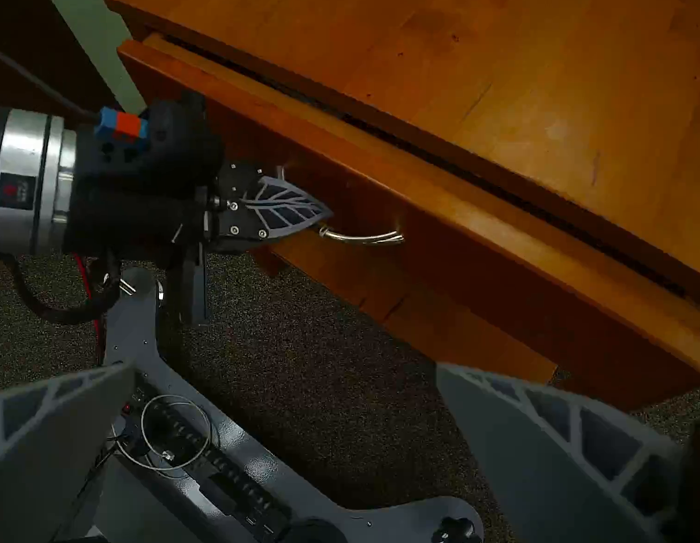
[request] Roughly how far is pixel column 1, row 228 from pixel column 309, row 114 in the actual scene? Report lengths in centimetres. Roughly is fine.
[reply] Around 20 centimetres
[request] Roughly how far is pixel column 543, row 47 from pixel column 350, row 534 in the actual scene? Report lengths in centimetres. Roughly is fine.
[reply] Around 63 centimetres
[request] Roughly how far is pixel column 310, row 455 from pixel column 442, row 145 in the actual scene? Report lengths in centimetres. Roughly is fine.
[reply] Around 64 centimetres
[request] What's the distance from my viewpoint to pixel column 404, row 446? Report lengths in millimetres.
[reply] Around 761 millimetres
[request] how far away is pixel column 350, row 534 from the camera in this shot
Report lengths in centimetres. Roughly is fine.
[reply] Around 63 centimetres
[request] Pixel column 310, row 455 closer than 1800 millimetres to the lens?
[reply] Yes
